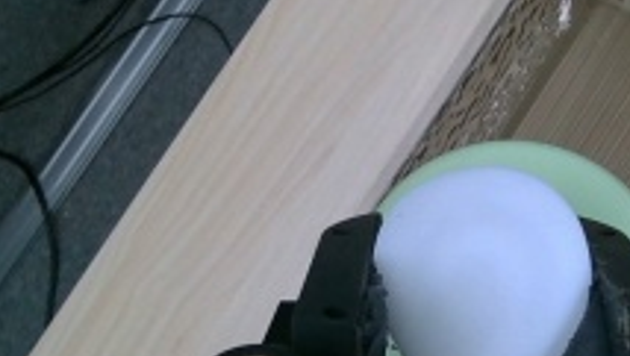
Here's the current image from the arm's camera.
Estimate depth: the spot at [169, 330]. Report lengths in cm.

50

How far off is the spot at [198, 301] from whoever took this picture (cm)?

49

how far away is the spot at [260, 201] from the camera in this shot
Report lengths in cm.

49

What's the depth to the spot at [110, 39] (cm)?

137

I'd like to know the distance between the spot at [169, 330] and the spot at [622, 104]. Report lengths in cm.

37

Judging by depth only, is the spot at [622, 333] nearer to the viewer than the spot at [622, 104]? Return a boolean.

True

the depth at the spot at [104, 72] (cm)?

136

